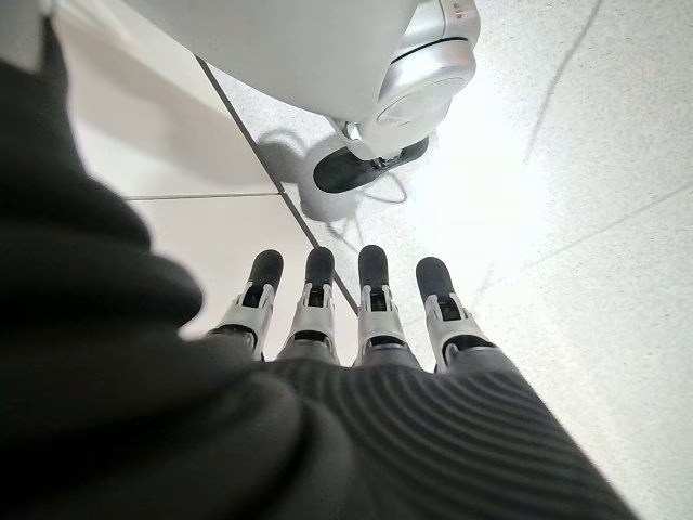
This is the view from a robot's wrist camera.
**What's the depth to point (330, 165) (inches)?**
19.1 inches

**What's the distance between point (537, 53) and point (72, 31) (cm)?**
53.7 centimetres

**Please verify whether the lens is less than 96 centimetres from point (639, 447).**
yes

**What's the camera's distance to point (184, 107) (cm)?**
36.0 centimetres

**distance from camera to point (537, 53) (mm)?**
434 millimetres

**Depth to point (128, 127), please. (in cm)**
25.7 centimetres

